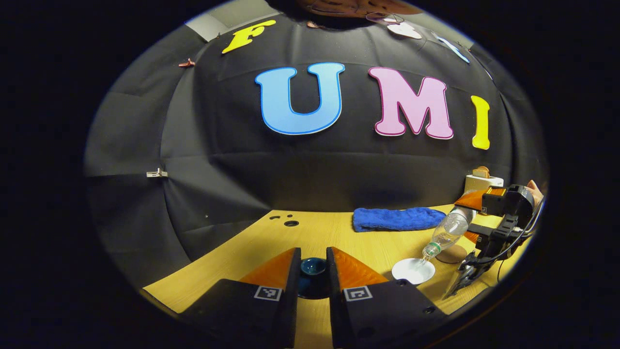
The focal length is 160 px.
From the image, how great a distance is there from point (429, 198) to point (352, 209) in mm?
346

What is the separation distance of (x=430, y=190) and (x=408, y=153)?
0.716 feet

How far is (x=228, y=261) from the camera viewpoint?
0.951 feet

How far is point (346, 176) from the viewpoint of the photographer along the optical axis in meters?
0.54

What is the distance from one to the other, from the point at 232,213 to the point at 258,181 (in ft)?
0.75

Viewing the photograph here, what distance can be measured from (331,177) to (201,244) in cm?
67.0

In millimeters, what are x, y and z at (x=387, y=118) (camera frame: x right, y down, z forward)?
(258, -218, 433)

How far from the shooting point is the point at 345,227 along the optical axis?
49.0 centimetres

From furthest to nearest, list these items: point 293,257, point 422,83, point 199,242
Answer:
1. point 199,242
2. point 422,83
3. point 293,257

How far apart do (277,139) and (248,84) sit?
0.923 feet

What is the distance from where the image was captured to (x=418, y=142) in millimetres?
438

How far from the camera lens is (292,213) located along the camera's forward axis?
65.4 centimetres

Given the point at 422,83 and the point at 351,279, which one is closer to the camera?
the point at 351,279

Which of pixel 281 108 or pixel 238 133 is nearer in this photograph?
pixel 281 108

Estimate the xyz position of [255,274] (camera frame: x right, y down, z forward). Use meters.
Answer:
(-0.039, 0.080, 0.086)

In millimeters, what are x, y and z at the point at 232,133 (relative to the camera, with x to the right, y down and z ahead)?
(-302, -192, 532)

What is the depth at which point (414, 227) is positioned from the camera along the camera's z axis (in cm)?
38.6

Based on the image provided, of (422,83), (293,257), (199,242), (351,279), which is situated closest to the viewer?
(351,279)

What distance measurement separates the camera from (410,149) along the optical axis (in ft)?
1.49

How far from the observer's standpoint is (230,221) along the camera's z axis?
63.9cm

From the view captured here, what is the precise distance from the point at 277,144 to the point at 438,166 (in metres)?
0.62

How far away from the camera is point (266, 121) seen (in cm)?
48.9

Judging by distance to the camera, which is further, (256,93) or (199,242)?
(199,242)
